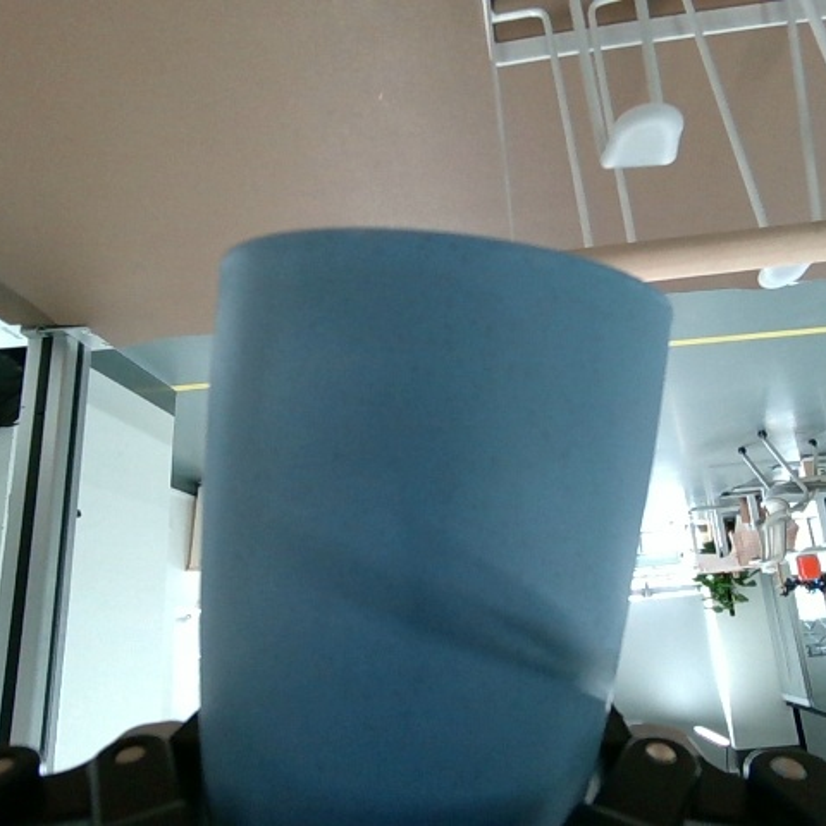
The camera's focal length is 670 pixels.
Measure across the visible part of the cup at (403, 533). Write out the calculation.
Real size ~ 5.9 cm
Edge pixels: (206, 521), (636, 549)
Size in the image = sqrt((636 - 206)**2 + (549 - 521)**2) = 431 px
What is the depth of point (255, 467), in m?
0.082
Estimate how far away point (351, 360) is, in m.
0.076
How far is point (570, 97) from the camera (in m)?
0.380
